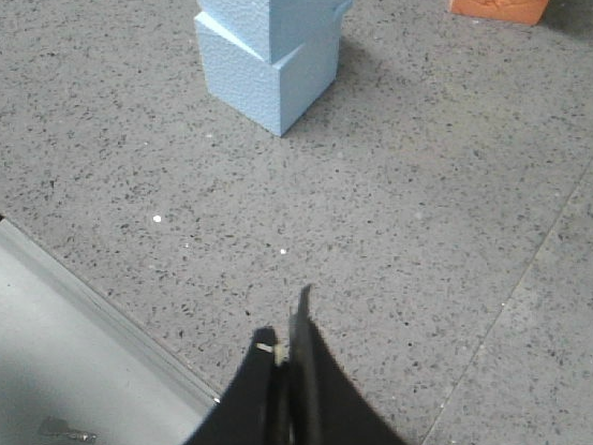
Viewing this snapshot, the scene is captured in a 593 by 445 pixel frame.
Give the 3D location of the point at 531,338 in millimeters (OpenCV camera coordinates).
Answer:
(117, 58, 270)

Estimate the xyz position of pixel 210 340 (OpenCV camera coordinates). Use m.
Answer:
(-0.043, 0.059, 0.263)

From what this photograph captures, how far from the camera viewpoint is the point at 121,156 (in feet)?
1.026

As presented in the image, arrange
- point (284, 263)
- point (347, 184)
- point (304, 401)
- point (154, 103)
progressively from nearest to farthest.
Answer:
point (304, 401) → point (284, 263) → point (347, 184) → point (154, 103)

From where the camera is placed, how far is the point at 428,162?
1.040ft

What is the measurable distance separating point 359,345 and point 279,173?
0.110 metres

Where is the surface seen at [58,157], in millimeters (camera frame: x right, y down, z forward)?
(-142, -39, 311)

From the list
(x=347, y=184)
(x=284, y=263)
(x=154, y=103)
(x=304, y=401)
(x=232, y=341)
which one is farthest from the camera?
(x=154, y=103)

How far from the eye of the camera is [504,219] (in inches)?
11.85

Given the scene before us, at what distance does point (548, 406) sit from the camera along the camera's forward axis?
255 mm

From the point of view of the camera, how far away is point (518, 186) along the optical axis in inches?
12.26

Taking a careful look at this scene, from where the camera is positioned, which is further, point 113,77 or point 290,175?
point 113,77

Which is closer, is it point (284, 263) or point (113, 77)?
point (284, 263)

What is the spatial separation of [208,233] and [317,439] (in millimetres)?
226

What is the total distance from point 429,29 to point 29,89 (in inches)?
10.53

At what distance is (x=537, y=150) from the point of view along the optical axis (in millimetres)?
324

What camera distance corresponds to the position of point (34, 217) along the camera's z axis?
29.2 centimetres

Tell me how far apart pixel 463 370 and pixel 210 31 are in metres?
0.217

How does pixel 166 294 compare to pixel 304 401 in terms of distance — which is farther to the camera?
pixel 166 294

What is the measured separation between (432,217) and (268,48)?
0.128 metres

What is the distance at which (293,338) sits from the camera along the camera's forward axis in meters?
0.107

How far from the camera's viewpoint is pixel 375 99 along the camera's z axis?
338 millimetres

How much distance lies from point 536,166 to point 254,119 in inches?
6.68
